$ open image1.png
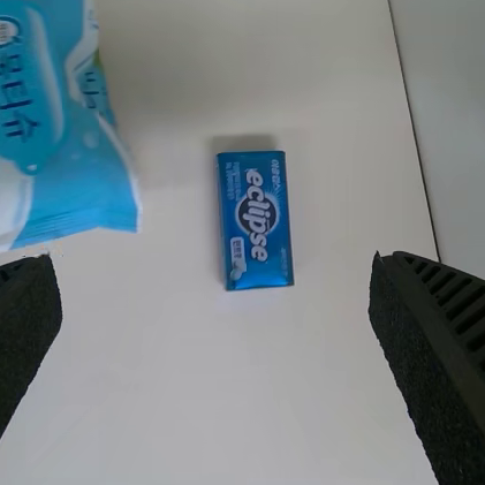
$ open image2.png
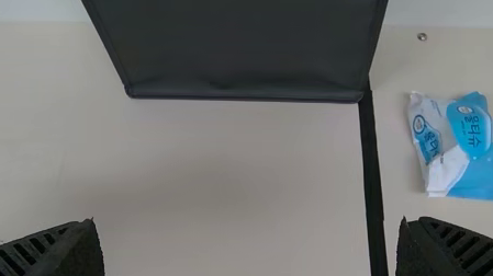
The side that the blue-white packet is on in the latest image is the right.
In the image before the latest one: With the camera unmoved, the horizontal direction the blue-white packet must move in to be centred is right.
